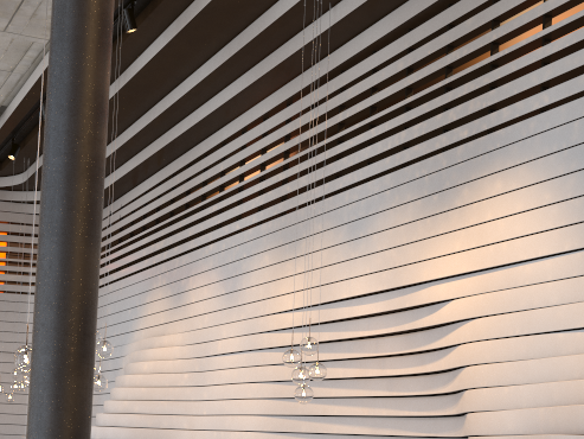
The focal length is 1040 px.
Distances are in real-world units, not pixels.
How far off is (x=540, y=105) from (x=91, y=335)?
3.77 metres

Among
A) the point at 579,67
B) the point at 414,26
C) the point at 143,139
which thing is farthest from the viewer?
the point at 143,139

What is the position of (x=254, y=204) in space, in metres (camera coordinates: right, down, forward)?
(-0.44, -0.16, 12.01)

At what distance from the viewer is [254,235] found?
11897 mm

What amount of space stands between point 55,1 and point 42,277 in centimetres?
166

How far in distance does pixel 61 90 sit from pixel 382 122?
4.48 meters

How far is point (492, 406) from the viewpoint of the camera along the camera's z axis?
7681mm

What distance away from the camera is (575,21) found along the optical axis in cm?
776

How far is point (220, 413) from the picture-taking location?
475 inches

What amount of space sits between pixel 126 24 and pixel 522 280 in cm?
541

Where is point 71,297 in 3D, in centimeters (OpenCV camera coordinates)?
(-126, 44, 588)

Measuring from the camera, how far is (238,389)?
11.8 metres

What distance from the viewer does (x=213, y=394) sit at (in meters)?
12.3

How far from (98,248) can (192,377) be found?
704 centimetres

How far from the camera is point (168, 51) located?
38.8 feet

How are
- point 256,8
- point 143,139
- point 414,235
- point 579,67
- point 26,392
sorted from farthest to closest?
point 26,392 → point 143,139 → point 256,8 → point 414,235 → point 579,67

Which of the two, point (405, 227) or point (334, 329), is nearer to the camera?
point (405, 227)

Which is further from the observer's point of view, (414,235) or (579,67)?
(414,235)

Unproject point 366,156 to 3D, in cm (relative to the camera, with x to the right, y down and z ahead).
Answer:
(68, -57, 992)

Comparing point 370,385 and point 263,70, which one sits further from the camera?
point 263,70

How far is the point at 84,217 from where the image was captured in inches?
236

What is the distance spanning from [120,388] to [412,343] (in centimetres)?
580

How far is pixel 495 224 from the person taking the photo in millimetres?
8087
